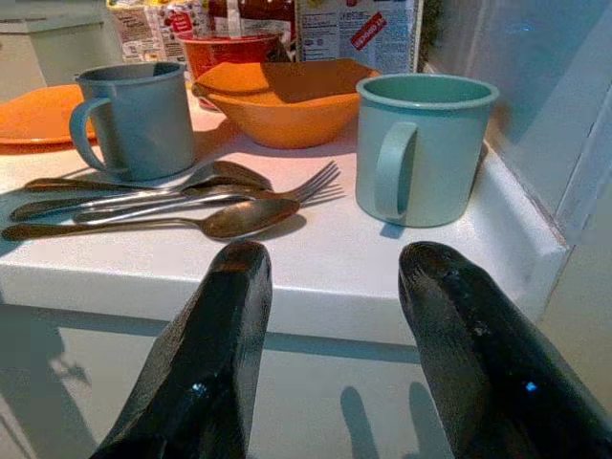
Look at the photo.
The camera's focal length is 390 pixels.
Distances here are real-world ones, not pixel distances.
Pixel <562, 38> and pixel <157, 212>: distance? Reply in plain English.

It comes to 252mm.

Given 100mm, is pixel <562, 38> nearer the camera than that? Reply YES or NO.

NO

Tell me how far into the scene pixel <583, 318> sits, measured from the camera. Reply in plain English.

Roughly 187mm from the viewpoint.

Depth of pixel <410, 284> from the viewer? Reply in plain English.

About 95mm from the camera.

